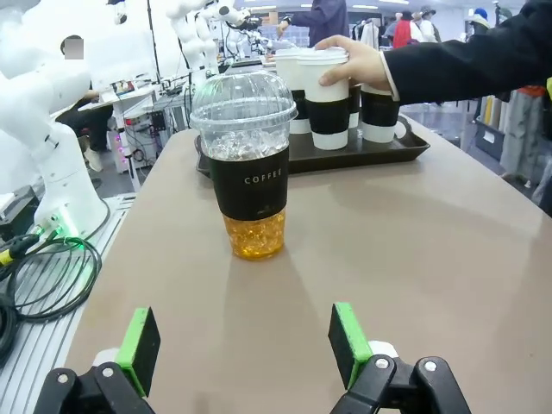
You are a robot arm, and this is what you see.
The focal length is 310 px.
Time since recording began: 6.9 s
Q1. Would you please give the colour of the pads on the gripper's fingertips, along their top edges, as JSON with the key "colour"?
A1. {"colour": "green"}

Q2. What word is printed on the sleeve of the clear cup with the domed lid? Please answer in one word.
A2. Coffee

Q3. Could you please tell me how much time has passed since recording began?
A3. 6.9 seconds

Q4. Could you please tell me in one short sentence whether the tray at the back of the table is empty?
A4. No, the tray has cups on it.

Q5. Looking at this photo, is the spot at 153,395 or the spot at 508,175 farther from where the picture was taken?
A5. the spot at 508,175

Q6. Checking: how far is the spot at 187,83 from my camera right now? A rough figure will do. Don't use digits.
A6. two hundred twenty-one centimetres

